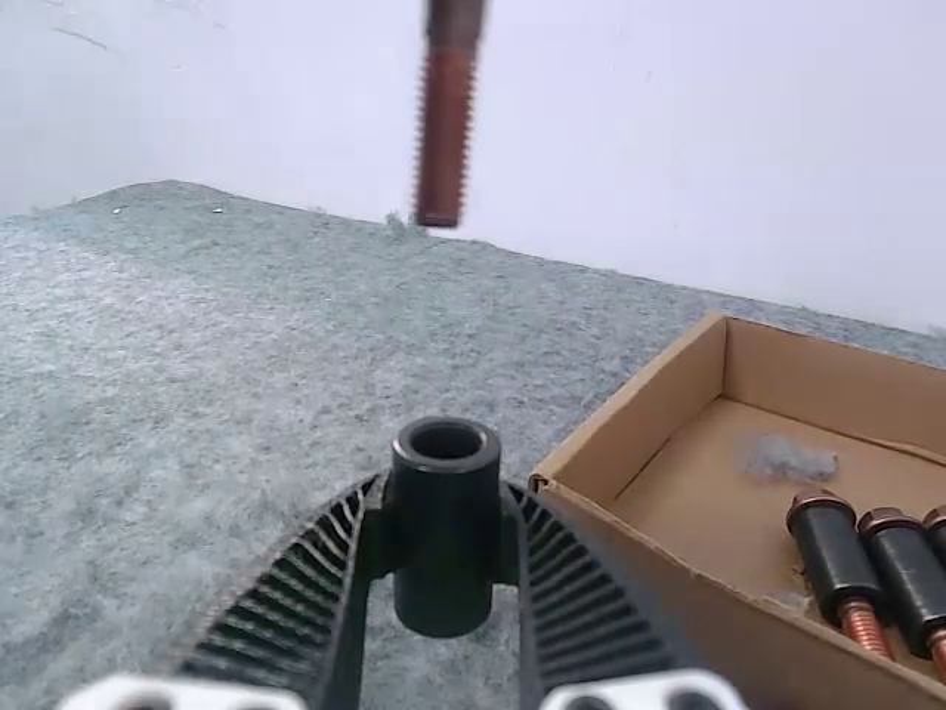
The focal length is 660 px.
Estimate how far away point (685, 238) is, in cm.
43.5
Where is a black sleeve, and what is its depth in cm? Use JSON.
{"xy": [445, 549], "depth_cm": 11.0}
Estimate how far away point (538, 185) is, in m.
0.472
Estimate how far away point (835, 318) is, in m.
0.401
